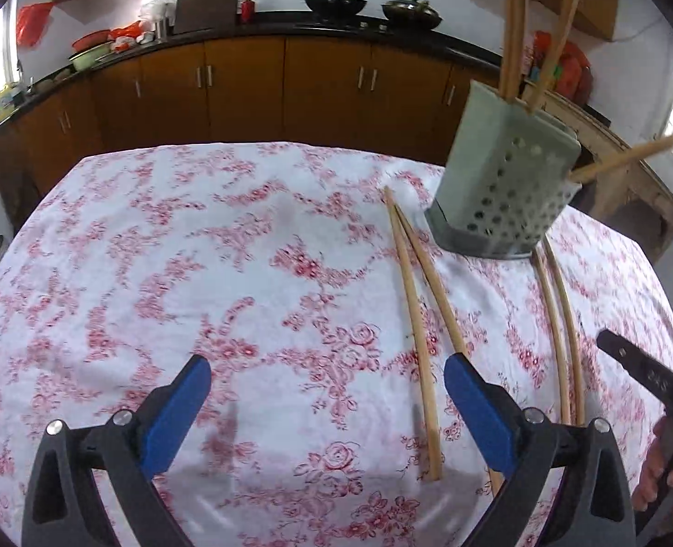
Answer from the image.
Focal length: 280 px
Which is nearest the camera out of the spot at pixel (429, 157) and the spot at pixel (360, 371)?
spot at pixel (360, 371)
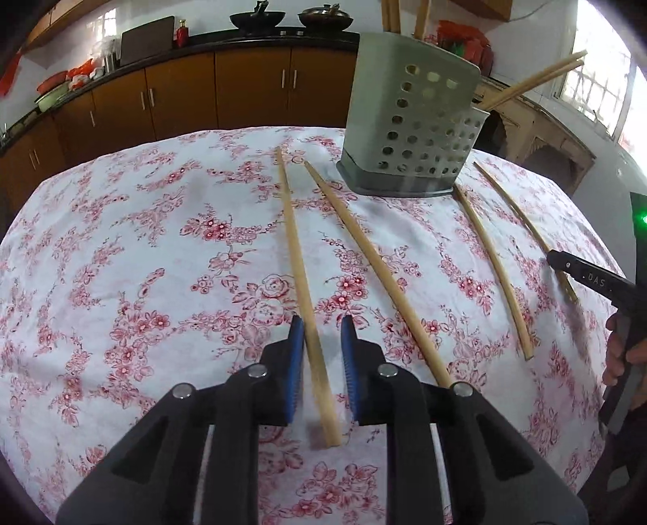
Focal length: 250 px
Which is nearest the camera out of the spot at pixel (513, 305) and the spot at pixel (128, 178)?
spot at pixel (513, 305)
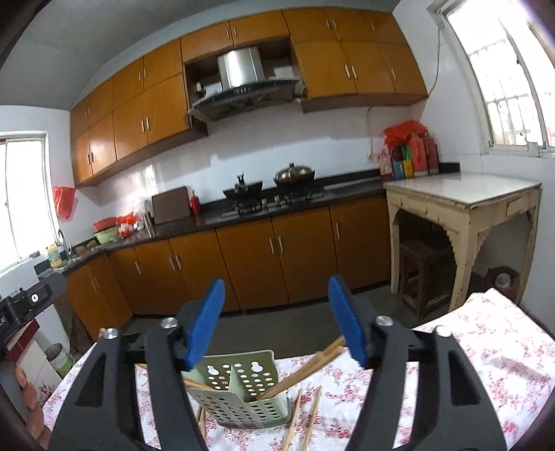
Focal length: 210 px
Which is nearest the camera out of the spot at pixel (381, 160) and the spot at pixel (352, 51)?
spot at pixel (352, 51)
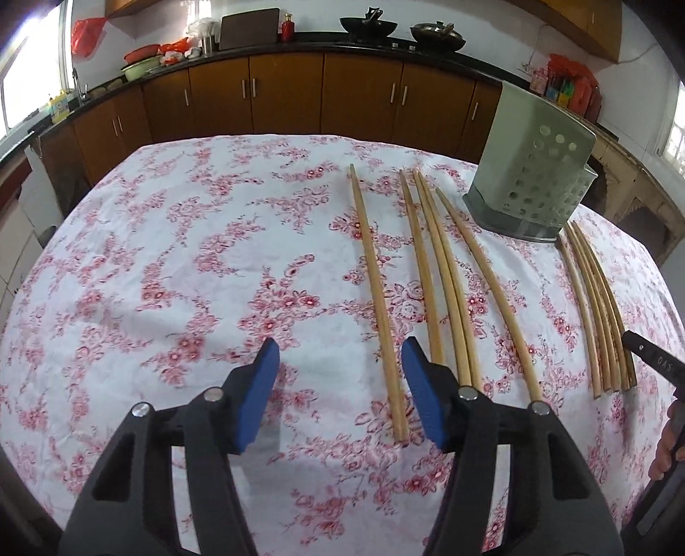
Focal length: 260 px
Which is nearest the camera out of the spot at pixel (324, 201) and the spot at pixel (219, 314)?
spot at pixel (219, 314)
